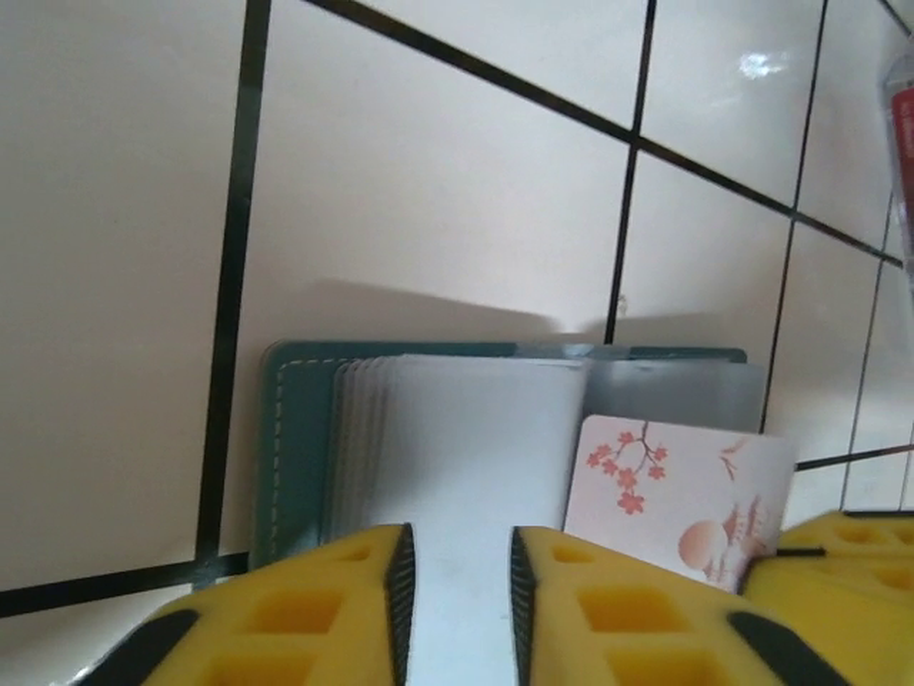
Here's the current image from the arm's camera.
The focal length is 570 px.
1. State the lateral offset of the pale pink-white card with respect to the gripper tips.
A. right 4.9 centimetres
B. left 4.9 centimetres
A
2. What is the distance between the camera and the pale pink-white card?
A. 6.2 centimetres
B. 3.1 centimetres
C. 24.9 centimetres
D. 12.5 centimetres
D
